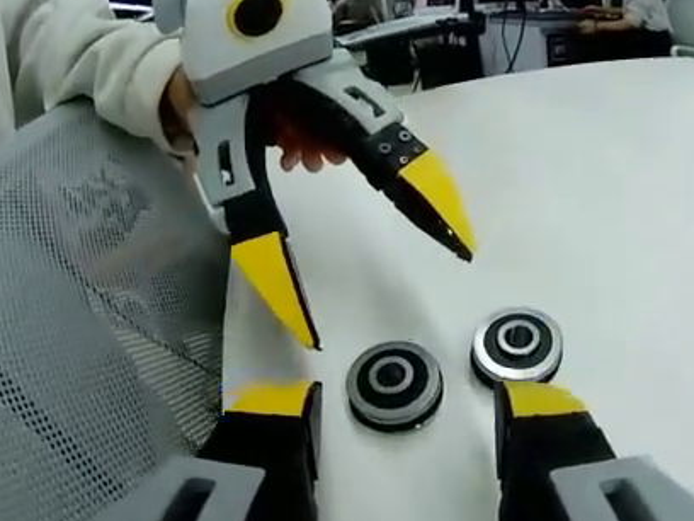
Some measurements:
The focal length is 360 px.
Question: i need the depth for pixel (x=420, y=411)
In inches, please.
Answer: 5.4in

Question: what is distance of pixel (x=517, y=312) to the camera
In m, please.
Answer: 0.155m

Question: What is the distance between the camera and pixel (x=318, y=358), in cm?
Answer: 19.0cm

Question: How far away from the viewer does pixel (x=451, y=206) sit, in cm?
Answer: 14.4cm

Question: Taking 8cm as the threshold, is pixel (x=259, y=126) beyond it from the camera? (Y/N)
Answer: Y

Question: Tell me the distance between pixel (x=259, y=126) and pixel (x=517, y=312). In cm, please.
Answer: 16.1cm

